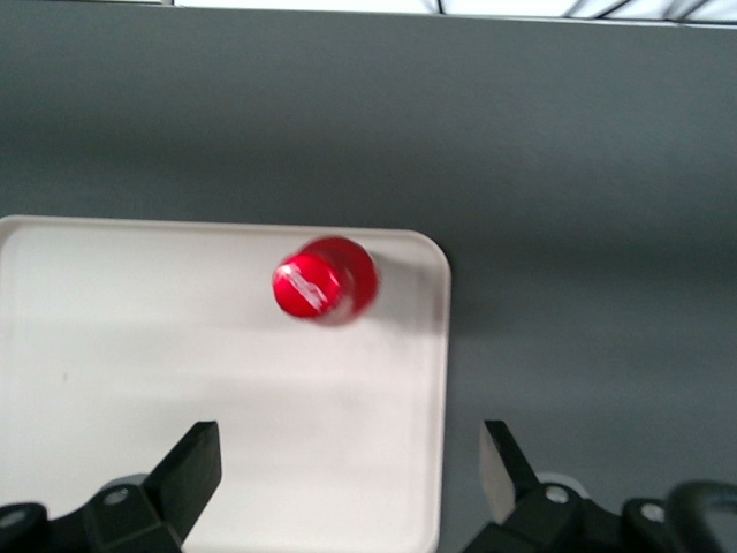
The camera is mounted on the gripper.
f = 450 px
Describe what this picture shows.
A small red bottle-like object with white writing on its top stands on a white tray on a dark grey surface, with two black gripper fingers at the bottom of the view.

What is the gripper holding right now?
The gripper isn't holding anything.

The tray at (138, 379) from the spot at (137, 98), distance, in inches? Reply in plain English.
About 9.2 inches apart.

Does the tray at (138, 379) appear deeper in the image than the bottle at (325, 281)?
Yes.

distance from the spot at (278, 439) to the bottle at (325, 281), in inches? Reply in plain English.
My estimate is 8.8 inches.

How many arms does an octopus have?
An octopus has eight arms.

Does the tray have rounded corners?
Yes, the corners of the tray that can be seen are rounded.

